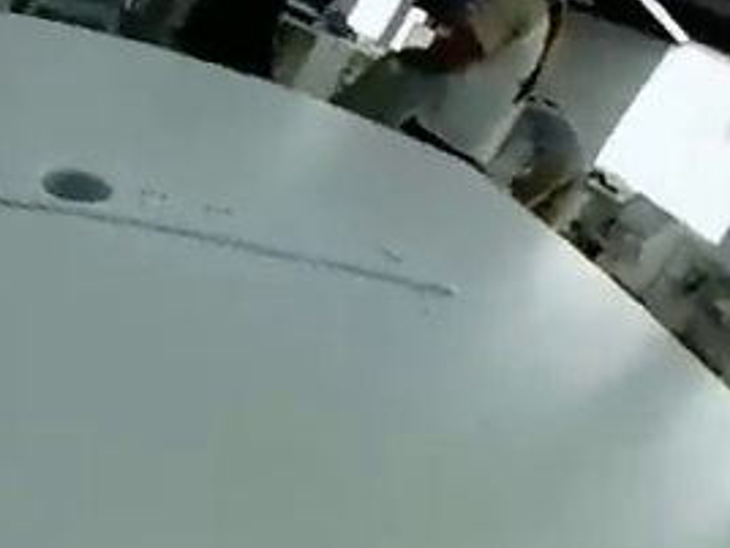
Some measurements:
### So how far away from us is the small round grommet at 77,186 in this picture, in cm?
28.8 cm

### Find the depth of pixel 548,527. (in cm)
20.9 cm

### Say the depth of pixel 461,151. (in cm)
200.1 cm

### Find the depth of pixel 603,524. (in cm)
22.6 cm

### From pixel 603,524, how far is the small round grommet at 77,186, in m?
0.318 m

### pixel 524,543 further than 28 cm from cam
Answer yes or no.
no

